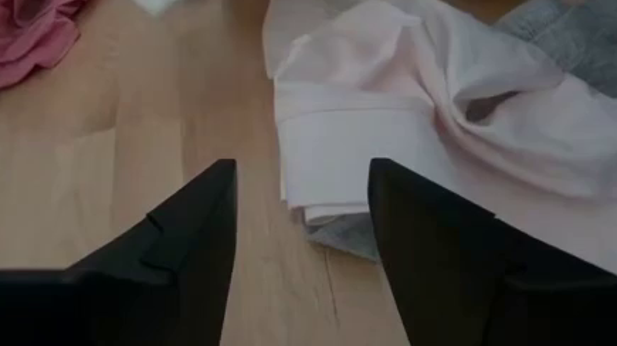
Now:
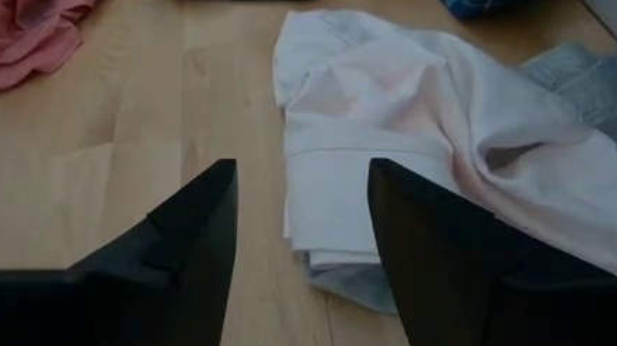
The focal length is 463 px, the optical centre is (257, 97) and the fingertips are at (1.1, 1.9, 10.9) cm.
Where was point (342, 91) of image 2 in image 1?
[326, 58]
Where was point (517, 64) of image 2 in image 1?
[495, 19]
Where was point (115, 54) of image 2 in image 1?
[112, 44]
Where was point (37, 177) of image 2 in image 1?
[47, 167]
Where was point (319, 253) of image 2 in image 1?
[314, 207]
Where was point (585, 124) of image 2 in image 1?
[558, 69]
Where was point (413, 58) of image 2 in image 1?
[391, 22]
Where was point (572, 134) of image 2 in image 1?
[545, 80]
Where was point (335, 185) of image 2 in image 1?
[324, 145]
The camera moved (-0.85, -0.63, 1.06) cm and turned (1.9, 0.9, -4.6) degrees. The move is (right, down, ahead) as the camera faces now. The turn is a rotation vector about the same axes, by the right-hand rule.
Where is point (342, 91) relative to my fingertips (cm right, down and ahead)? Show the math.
Same point in image 1: (326, 58)
Lens distortion: small
Corrected for the turn = (326, 58) rotated by (-1.9, -0.9, 4.6) degrees = (321, 79)
Disparity in x = 321 - 342 = -21 px
Pixels from centre = 321 - 257 = 64 px
Depth = (focal length * move right - pixels from centre * move ahead) / disparity = (463 * (-0.85) - 64 * 1.06) / (-21) = (-393.55 - 67.84) / (-21) = -461.39 / (-21) = 22.0 cm
Right of the camera = (x - centre x) * depth / focal length = (342 - 257) * 22.0 / 463 = 4.0 cm
Down from the camera = (y - centre y) * depth / focal length = (91 - 97) * 22.0 / 463 = -0.3 cm
Offset = (right, down, depth) - fingertips = (4.0, -0.3, 22.0) - (1.1, 1.9, 10.9) = (2.9, -2.2, 11.1) cm
Between the fingers? no
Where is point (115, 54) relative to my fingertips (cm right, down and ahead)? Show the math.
Same point in image 1: (112, 44)
Lens distortion: small
Corrected for the turn = (112, 44) rotated by (-1.9, -0.9, 4.6) degrees = (109, 48)
Disparity in x = 109 - 115 = -6 px, too small to triangulate
Depth by eye ~ 33.2 cm
Right of the camera = (x - centre x) * depth / focal length = (115 - 257) * 33.2 / 463 = -10.2 cm
Down from the camera = (y - centre y) * depth / focal length = (54 - 97) * 33.2 / 463 = -3.1 cm
Offset = (right, down, depth) - fingertips = (-10.2, -3.1, 33.2) - (1.1, 1.9, 10.9) = (-11.3, -5.0, 22.3) cm
Between the fingers? no
